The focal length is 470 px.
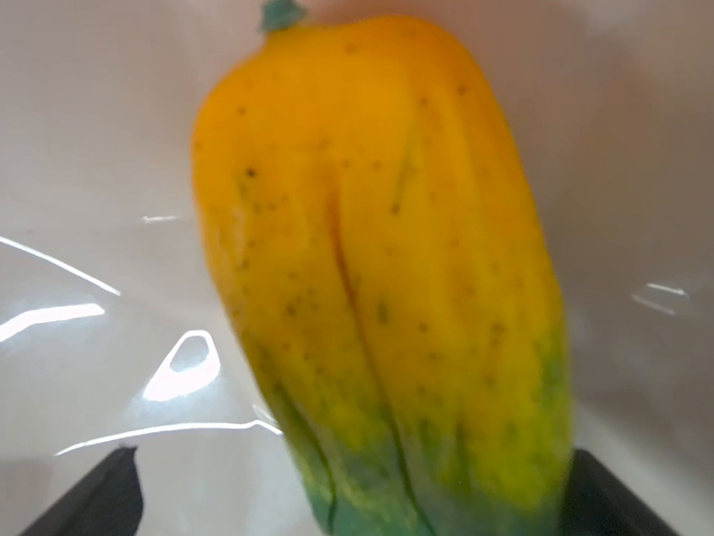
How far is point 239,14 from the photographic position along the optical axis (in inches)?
2.32

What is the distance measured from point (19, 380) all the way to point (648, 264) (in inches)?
5.26

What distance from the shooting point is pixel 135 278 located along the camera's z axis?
107mm

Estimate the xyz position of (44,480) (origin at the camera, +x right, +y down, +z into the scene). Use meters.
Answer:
(-0.082, 0.051, 0.129)

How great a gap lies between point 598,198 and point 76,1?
0.257 feet

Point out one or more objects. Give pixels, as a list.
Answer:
- papaya [382,262]

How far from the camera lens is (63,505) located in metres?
0.08

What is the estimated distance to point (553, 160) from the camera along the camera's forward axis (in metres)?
0.07

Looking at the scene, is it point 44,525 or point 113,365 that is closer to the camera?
point 44,525

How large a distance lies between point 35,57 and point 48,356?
0.238 feet

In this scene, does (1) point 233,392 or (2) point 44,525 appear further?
(1) point 233,392

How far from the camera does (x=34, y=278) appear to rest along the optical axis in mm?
100

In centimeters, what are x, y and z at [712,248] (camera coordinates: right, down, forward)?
(5.4, -0.3, 7.2)

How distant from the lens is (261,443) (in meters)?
0.14

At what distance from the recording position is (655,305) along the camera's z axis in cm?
8.5

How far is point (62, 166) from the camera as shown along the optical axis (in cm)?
8.0

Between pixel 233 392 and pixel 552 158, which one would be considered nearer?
pixel 552 158
